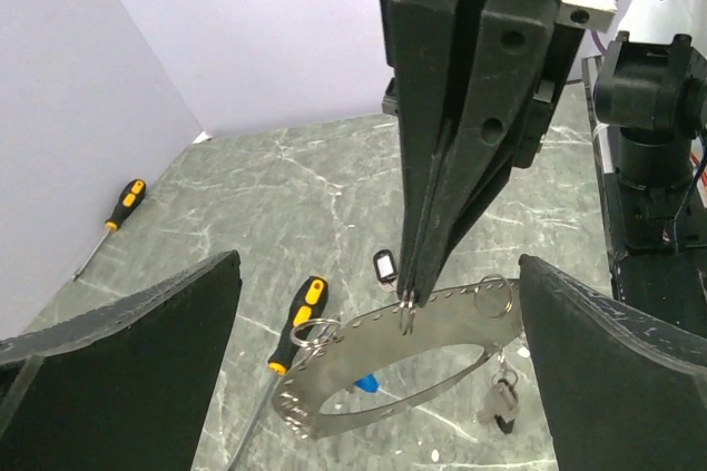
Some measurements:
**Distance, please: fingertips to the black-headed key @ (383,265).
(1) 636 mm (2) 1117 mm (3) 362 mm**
3

